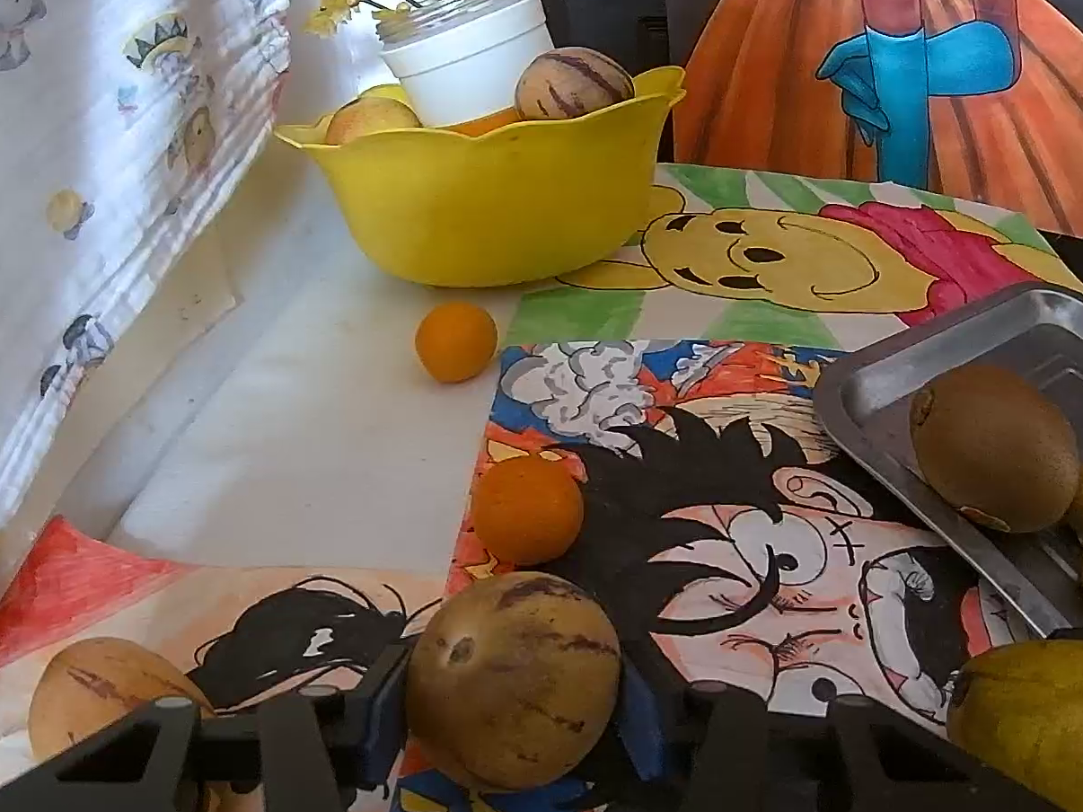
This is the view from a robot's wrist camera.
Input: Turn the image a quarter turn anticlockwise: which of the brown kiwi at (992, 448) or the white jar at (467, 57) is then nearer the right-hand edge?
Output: The brown kiwi
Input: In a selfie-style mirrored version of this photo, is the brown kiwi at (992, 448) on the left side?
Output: Yes
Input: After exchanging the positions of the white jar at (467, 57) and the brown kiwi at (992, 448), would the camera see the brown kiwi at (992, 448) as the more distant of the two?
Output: Yes
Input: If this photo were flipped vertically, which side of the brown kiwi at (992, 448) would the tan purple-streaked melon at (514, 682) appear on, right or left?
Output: Left
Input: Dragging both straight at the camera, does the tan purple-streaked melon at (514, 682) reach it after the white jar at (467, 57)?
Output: No
